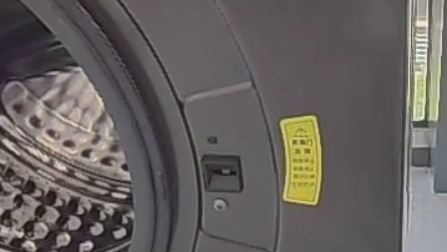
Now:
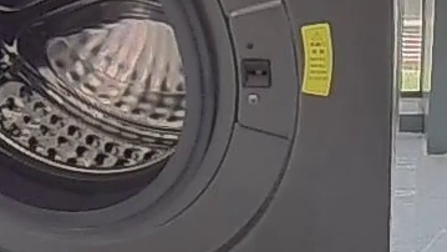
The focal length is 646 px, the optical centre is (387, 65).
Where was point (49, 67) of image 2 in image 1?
[5, 114]
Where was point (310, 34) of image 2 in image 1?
[291, 129]
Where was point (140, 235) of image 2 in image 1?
out of view
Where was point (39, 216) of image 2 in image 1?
out of view
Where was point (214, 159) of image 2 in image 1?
out of view
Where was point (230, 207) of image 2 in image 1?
out of view
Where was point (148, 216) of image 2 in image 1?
out of view
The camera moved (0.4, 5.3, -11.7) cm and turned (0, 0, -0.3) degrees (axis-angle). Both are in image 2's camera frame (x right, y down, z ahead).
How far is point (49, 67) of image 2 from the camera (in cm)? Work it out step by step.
In image 1: (5, 114)
Lens distortion: too large to triangulate
Depth ≈ 76.9 cm
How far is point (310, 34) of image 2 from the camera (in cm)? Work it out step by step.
In image 1: (291, 129)
Lens distortion: small
Without the rotation = (291, 129) rotated by (0, 0, 0.3) degrees = (291, 128)
Parallax in y = 128 - 34 = 94 px
Pixels from centre = 128 - 65 = 63 px
Depth = (focal length · move down - pixels from centre · move ahead) / parallax = (646 · 5.3 - 63 · (-11.7)) / 94 = (3423.8 - (-737.1)) / 94 = 4160.9 / 94 = 44.3 cm
